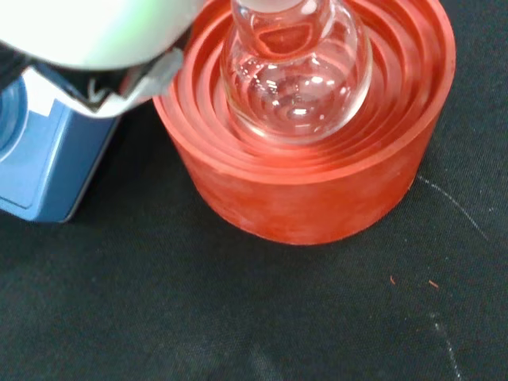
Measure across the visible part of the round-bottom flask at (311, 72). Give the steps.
Real size ≈ 4.8 cm
Endpoints: (221, 72), (370, 72)
Apparent size = 370 - 221 = 149 px
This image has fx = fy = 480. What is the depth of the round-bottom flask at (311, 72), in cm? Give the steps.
Depth = focal length × real size / apparent size = 480 × 4.8 / 149 = 15.5 cm
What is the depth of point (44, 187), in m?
0.163
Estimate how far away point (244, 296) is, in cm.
16.7
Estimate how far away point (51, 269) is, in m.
0.180
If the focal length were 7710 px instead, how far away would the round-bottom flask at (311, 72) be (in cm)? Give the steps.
Depth = focal length × real size / apparent size = 7710 × 4.8 / 149 = 248.4 cm
